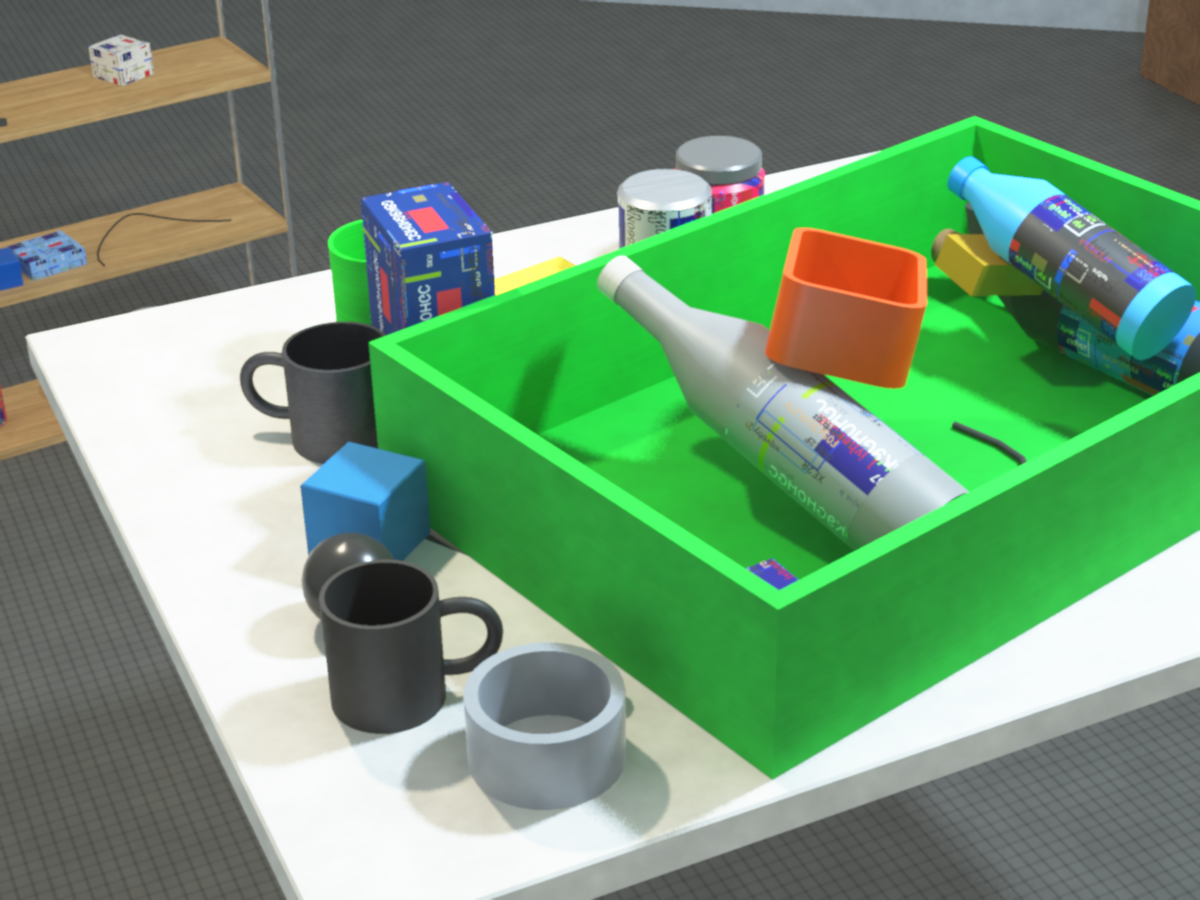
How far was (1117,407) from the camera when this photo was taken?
1.491 m

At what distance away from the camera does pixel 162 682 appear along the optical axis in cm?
245.0

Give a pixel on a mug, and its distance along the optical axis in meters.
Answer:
(395, 656), 1.163 meters

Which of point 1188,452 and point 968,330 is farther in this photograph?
point 968,330

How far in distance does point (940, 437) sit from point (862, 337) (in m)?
0.197

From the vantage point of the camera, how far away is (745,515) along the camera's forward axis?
137.7 cm

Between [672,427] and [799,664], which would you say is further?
[672,427]

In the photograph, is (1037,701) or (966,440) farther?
(966,440)

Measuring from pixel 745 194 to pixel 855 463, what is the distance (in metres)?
0.412

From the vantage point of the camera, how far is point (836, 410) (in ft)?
4.252

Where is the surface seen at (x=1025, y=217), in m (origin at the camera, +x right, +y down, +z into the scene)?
(0.307, -0.168, 1.453)

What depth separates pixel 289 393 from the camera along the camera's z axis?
144.0 centimetres

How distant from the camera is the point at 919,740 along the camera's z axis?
3.861 ft

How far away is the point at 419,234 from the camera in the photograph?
54.67 inches

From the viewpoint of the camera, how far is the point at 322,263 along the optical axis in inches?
134.97

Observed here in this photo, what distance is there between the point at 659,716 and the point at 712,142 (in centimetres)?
61.6

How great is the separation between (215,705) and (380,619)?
111mm

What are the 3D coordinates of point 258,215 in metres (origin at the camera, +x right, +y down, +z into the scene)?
(-0.510, -0.350, 3.007)
